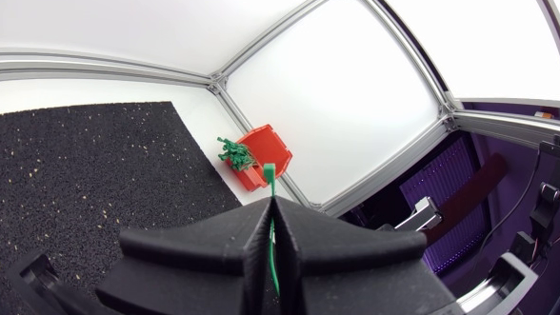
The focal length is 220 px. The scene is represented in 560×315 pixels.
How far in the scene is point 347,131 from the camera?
82.3 cm

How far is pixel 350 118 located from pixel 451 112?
450 millimetres

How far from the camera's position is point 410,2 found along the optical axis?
48.8 centimetres

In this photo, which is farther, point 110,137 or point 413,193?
point 413,193

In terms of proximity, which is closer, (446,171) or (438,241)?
(446,171)

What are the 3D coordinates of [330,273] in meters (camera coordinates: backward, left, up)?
(-0.039, -0.011, -0.024)

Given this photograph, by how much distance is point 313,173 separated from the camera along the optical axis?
88.8 cm

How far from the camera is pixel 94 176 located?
0.22m

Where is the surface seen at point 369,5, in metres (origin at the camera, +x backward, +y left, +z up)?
(-0.673, -0.378, 0.619)

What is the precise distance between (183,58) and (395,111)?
0.81m

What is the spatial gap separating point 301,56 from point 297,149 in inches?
14.85

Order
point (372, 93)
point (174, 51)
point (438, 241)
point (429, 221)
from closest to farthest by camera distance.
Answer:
point (429, 221) → point (174, 51) → point (372, 93) → point (438, 241)

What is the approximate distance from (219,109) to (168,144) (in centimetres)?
41.0

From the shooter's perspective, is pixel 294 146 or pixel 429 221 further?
pixel 294 146

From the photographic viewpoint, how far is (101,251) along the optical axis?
6.99 inches

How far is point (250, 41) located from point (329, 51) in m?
0.31

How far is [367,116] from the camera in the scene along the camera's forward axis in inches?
31.25

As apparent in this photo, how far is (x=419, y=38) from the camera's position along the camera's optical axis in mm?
604

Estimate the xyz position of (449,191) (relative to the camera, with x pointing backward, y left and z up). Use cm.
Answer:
(-232.7, -237.2, -52.6)

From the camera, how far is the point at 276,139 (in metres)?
0.75

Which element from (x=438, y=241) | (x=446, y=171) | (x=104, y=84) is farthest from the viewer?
(x=438, y=241)

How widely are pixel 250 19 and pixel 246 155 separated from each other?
471 mm

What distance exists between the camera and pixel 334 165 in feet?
2.84
